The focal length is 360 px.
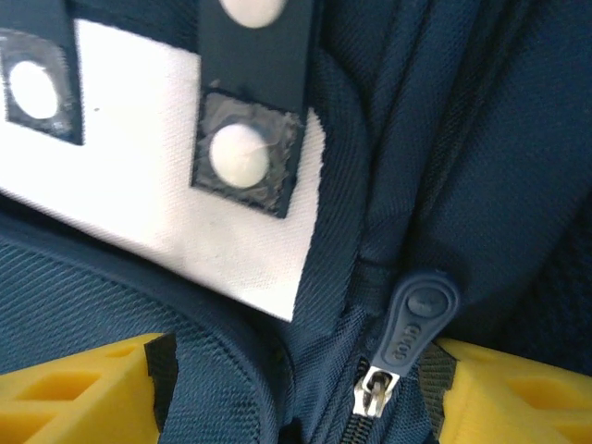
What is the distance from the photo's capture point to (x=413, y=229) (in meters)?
0.088

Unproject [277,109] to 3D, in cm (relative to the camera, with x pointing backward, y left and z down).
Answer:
(-8.0, 0.4, -2.5)

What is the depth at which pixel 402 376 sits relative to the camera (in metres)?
0.096

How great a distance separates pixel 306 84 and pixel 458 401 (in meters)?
0.074

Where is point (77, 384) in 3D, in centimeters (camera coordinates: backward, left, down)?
(-7.2, 4.3, 3.2)

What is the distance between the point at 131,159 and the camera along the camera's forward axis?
0.092 meters

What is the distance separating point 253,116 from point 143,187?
0.036 m

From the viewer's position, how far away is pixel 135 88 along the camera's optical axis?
8.5cm

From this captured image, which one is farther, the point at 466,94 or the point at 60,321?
the point at 60,321

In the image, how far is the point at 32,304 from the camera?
112 mm

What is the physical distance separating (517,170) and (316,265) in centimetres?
5.1

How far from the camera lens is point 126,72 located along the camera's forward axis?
0.278ft

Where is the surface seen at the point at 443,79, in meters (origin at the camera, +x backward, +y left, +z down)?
(-0.075, -0.031, -0.030)

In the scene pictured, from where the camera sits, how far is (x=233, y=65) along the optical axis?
0.078 metres

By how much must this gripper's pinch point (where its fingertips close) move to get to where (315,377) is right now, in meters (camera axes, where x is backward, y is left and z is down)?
(-0.013, -0.005, 0.012)

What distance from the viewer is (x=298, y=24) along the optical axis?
2.79 inches

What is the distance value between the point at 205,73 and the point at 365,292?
2.54 inches

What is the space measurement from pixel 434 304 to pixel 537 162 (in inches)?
1.54

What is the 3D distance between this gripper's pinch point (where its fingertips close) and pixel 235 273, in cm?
2.7

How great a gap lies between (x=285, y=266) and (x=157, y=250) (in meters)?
0.036

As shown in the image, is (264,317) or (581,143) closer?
(581,143)

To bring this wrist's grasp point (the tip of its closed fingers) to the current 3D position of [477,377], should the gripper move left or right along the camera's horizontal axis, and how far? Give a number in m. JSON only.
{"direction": "right", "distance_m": 0.034}

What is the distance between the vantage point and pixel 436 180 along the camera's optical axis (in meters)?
0.082

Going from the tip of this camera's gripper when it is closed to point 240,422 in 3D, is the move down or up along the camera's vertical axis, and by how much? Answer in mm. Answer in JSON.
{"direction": "down", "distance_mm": 27}
